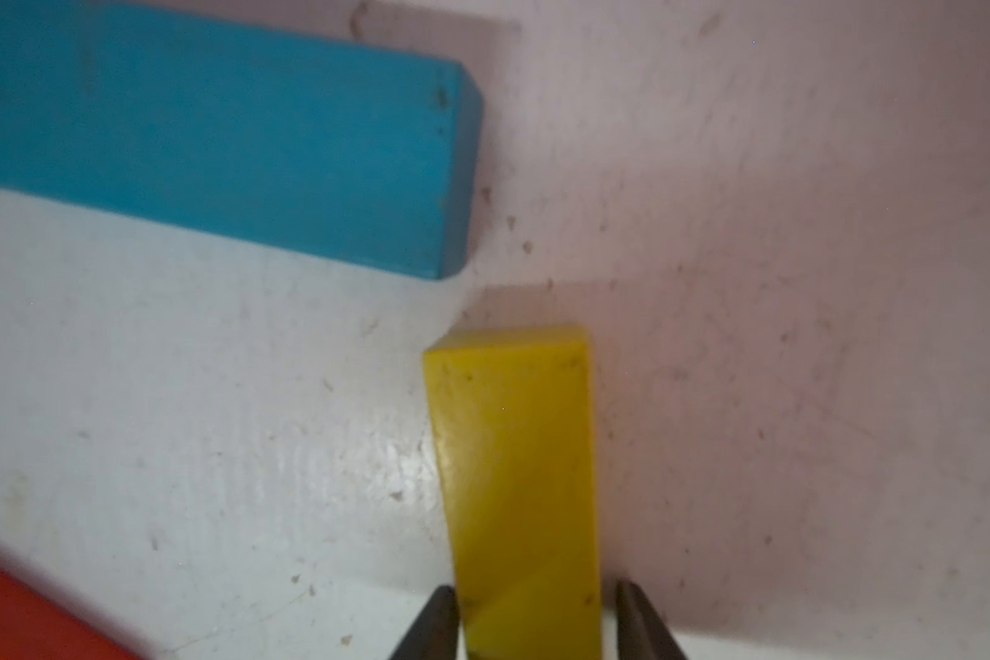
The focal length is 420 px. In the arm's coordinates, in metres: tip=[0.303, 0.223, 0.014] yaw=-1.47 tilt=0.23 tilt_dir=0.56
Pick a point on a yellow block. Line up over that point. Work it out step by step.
Yellow block: pixel (513, 451)
Where the gripper would land: (548, 609)
Error right in the image ≈ -0.005 m
Error up in the image ≈ 0.043 m
Image right, in the arm's axes = (cos(yaw), sin(yaw)) = (cos(-1.47), sin(-1.47)) = (0.101, -0.995)
Image up, in the arm's axes = (-sin(yaw), cos(yaw)) = (0.995, 0.101)
Move = error right × image right + error up × image up = -0.005 × (0.101, -0.995) + 0.043 × (0.995, 0.101) = (0.042, 0.009) m
New position = tip + move = (0.303, 0.223) + (0.042, 0.009) = (0.345, 0.232) m
Distance to move = √(0.042² + 0.009²) = 0.043 m
Already lined up (within 0.02 m)? 0.043 ≥ 0.02, so no
